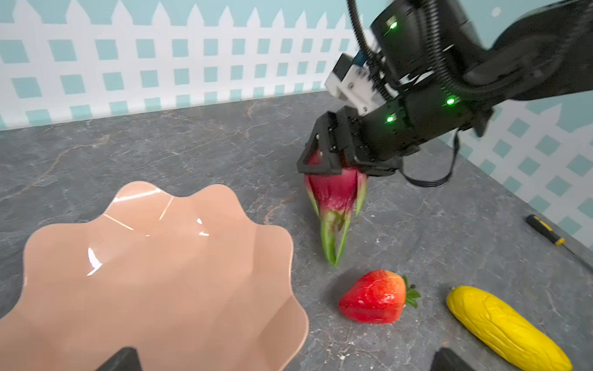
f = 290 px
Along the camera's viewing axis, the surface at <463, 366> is 8.6cm out.
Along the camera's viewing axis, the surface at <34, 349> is 20.5cm out.
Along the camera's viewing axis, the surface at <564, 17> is 21.6cm out.
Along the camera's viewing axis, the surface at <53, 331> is 22.6cm out.
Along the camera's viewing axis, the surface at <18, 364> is 19.0cm out.
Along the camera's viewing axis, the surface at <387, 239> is 44.3cm out.
